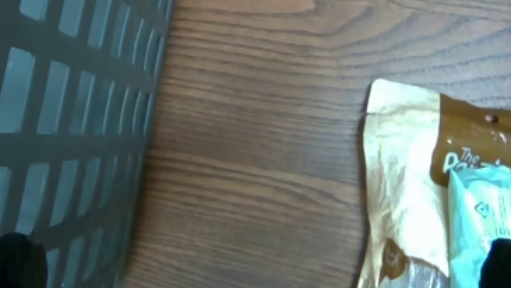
In this picture, how far from the camera is the teal packet at column 506, row 206 in cm? Number only.
24.5
How far does the arm still need to advance before the fingertips are even with the tan packet at column 430, row 133 in cm? Number only.
16.6
The tan packet at column 430, row 133 is on the left or the right of the end effector?
right
How far across, left or right, is the teal packet at column 506, row 206 from the jaws in cm? Number only. Count right as positive.
13.8
